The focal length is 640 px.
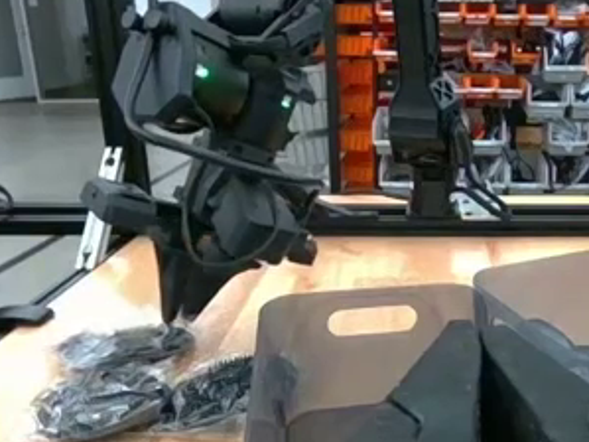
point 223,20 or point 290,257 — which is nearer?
point 223,20

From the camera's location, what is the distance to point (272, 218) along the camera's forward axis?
18.00 inches

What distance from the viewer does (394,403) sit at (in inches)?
2.85

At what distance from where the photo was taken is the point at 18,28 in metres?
5.045

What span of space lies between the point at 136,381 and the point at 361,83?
2481mm

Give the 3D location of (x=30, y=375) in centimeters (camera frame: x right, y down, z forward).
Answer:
(-18.8, 11.3, 50.0)

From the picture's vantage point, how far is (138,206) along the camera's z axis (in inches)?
18.13

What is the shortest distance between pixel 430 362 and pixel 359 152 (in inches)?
112.11

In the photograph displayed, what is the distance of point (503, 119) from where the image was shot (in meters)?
2.284

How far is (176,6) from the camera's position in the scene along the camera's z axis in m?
0.425

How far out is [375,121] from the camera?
9.202 feet

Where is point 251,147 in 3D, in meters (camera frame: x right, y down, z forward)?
(-0.029, -0.053, 0.475)

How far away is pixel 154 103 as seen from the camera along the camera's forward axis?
420mm

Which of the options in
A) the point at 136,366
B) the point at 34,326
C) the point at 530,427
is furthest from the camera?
the point at 34,326

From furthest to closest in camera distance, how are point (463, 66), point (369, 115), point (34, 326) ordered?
1. point (369, 115)
2. point (463, 66)
3. point (34, 326)

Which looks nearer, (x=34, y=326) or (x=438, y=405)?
(x=438, y=405)

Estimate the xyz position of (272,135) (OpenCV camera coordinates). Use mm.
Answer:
(-14, -62, 480)

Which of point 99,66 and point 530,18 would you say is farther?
point 530,18

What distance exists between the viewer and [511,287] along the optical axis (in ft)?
1.355

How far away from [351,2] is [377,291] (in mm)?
2496

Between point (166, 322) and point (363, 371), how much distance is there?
6.98 inches

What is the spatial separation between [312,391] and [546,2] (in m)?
2.056

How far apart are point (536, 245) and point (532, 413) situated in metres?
0.669
